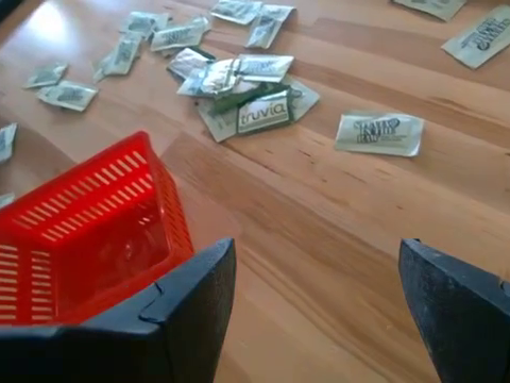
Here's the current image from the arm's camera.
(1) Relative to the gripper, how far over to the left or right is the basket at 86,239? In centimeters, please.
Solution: From here, 18.7 cm left.
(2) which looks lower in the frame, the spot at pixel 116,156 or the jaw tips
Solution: In the frame, the jaw tips appear lower than the spot at pixel 116,156.
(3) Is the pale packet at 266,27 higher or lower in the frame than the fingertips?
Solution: The pale packet at 266,27 is higher in the frame.
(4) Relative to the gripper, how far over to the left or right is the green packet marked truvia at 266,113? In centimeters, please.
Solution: From here, 3.0 cm left.
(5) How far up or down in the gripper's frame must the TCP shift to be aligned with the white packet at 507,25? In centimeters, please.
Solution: It's 8.5 cm up in the gripper's frame.
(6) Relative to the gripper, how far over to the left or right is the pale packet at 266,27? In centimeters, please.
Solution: From here, 3.3 cm left.
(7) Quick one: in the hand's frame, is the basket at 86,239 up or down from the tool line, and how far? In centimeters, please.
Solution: Shift 8.8 cm down.
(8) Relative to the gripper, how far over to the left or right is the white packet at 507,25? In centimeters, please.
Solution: From here, 16.1 cm right.
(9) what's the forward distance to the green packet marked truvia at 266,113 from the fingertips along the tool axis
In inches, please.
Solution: Roughly 8.1 in ahead of the tips.
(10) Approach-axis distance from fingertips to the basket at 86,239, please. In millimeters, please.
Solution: It's 168 mm.
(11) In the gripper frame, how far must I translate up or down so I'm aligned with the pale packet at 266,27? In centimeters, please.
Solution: Move the gripper 9.0 cm up.
